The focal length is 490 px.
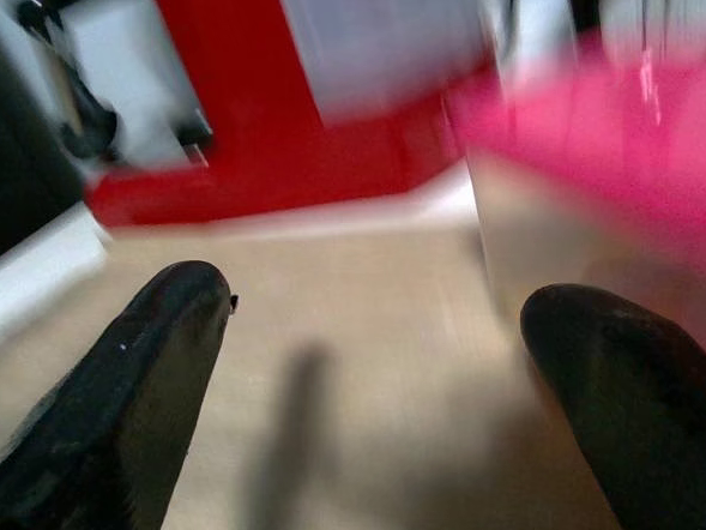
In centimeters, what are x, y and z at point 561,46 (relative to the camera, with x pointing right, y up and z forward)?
(14.4, 15.1, 33.3)

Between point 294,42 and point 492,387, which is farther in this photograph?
point 294,42

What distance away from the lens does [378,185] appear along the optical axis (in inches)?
8.96

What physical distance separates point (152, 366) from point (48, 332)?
0.182 metres

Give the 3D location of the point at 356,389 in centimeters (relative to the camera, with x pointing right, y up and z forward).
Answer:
(0.1, -3.3, 13.1)

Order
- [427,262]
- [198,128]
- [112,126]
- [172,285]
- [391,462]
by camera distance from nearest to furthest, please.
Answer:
[172,285] → [391,462] → [427,262] → [198,128] → [112,126]

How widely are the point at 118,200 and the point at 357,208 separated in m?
0.155

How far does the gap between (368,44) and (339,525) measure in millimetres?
173

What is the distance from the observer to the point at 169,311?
75 millimetres

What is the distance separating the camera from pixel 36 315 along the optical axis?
22.9 centimetres

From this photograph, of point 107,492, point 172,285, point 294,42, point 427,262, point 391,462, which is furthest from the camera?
point 294,42

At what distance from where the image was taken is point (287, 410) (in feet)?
0.429

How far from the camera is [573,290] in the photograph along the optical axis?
3.50 inches

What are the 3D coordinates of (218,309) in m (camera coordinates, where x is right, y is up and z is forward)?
(-0.026, -0.009, 0.092)

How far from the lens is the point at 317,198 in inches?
9.49

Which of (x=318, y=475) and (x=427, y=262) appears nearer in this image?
(x=318, y=475)

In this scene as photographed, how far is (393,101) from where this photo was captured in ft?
0.677

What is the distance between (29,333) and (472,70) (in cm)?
24.0

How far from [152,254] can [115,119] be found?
137 millimetres

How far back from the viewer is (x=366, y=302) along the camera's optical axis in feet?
0.533

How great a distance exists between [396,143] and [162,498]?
17.5cm

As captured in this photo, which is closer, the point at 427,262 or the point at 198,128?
the point at 427,262

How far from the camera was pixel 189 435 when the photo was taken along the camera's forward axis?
3.18 inches
